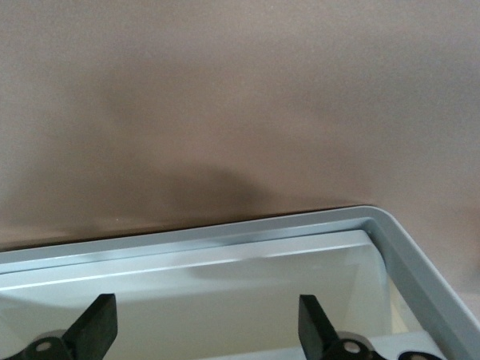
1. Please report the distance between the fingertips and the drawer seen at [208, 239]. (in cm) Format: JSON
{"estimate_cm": 4.3}
